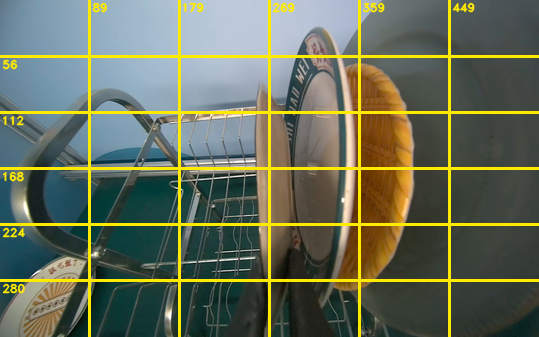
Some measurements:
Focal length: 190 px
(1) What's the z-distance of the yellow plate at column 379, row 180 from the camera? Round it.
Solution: 11 centimetres, roughly.
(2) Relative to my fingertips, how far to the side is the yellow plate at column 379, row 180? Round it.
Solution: 7 centimetres to the right, approximately.
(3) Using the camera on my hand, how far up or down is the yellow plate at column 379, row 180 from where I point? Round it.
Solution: Estimate: 2 centimetres up.
